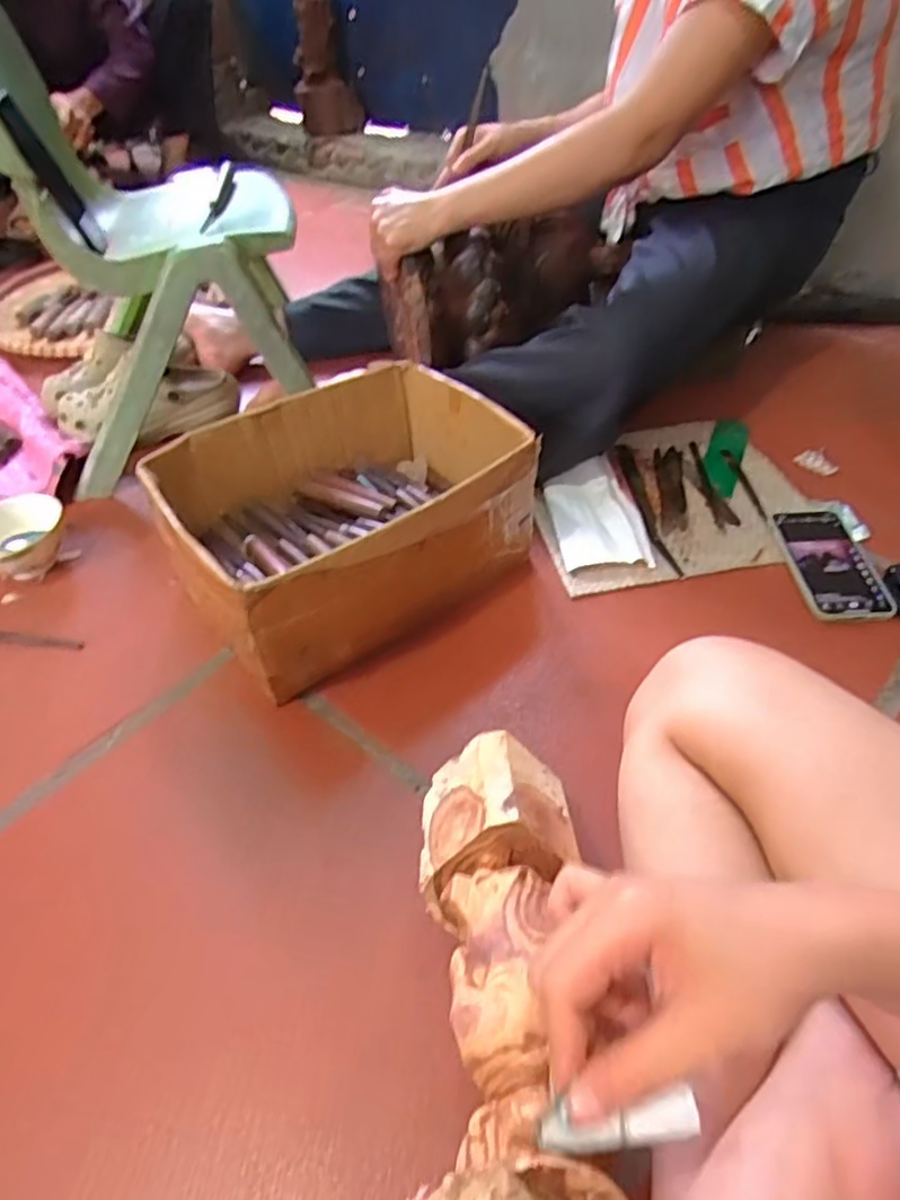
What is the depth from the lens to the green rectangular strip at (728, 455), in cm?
89.8
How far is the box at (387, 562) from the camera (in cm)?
73.3
